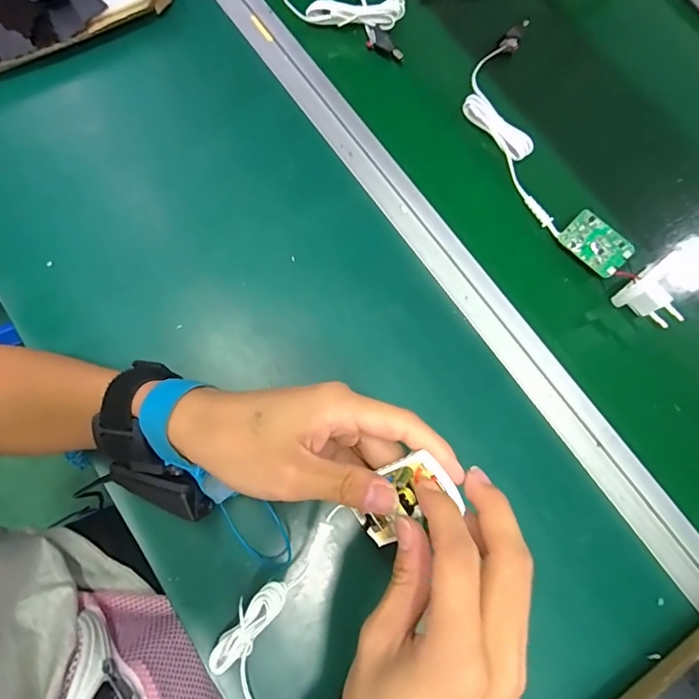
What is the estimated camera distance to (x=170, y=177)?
415mm

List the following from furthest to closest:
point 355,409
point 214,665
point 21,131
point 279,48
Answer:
point 279,48 → point 21,131 → point 214,665 → point 355,409

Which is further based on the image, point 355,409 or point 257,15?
point 257,15

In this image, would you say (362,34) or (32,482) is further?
(32,482)

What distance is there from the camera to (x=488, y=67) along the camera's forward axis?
1.548ft

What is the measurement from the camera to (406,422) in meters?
0.233

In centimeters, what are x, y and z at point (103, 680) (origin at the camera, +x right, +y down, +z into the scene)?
(-17.5, 23.5, 33.3)

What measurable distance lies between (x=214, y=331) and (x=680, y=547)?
398 mm

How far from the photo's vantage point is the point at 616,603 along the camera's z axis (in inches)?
13.55

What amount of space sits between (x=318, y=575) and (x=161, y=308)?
24.8 cm

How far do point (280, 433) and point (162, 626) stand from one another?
0.301 meters

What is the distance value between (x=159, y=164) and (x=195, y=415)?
0.276 m

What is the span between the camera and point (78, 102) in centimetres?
42.5

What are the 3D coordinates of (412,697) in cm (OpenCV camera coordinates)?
(2.4, 13.3, 18.1)

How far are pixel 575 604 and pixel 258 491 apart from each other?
26.4 centimetres

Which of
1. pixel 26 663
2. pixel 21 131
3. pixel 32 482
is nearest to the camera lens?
pixel 26 663

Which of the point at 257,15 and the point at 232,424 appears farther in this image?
the point at 257,15

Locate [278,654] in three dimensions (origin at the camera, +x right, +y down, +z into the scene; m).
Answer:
(-0.047, 0.202, 0.312)

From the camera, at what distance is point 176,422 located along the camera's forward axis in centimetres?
24.3

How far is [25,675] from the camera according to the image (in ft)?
1.045

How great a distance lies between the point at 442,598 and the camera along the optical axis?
0.621 feet

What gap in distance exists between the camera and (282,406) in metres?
0.235

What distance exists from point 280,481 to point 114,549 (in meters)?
0.329
